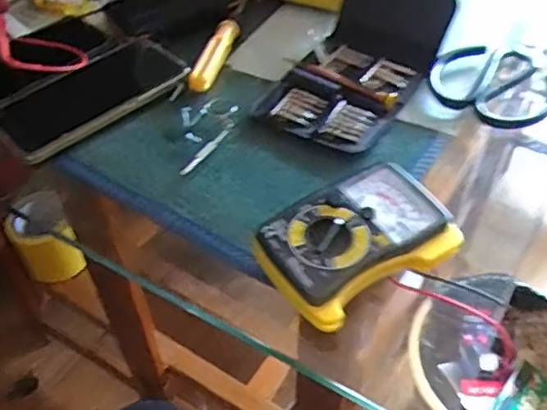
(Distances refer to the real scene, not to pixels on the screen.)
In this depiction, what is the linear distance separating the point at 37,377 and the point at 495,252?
0.952 m

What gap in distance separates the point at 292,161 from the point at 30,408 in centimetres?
81.4

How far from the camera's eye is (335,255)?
360 mm

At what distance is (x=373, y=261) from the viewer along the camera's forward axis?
0.363 m

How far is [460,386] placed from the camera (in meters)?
0.864

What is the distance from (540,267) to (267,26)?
92.5 centimetres

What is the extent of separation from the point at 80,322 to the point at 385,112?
77.6cm

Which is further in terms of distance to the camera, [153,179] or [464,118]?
[464,118]

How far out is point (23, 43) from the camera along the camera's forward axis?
0.536 meters

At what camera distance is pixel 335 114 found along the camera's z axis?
0.481 m

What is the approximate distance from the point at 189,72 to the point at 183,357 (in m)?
0.536

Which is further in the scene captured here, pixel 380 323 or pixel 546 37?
pixel 546 37

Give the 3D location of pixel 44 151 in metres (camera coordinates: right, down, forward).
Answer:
(-0.172, -0.040, 0.447)

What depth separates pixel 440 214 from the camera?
15.25 inches

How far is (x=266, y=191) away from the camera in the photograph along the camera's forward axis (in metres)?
0.444

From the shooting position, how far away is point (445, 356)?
87.8 cm

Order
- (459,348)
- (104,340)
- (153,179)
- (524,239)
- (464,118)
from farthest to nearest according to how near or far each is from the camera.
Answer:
(524,239), (104,340), (459,348), (464,118), (153,179)

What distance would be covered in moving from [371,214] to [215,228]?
111mm

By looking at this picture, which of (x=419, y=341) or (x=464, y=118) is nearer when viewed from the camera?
(x=464, y=118)

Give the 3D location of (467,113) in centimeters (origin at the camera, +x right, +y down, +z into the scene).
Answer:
(16.1, -7.6, 50.2)

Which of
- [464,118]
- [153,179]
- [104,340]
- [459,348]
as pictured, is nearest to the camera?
[153,179]

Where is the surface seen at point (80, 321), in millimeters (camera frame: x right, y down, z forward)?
(-346, 208, 1071)

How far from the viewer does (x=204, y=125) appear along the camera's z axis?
19.07 inches
